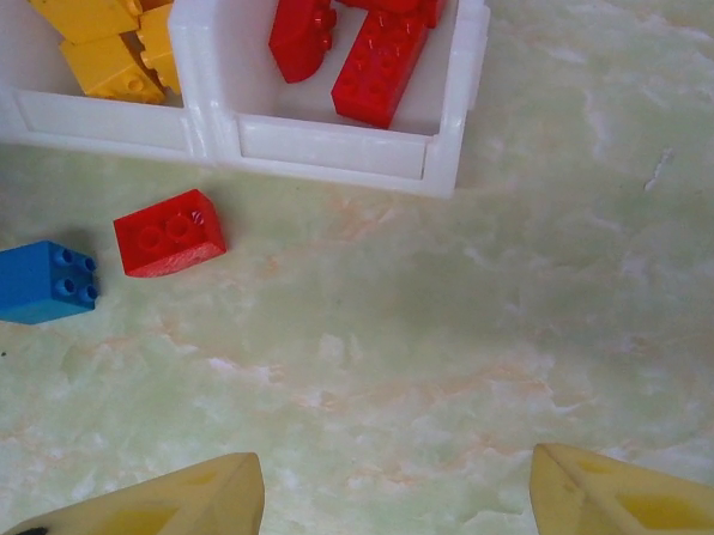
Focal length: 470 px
* **pre-approach end effector alignment for the yellow brick seen at <108, 66>:** 0.15 meters to the left, 0.08 meters up.
* **L/R of the blue brick seen at <46, 278> w.r.t. gripper:** Left.
* **fingertip approach distance the blue brick seen at <46, 278>:** 0.14 meters.
* **TCP to the yellow brick seen at <108, 66> along tool axis:** 0.21 meters.
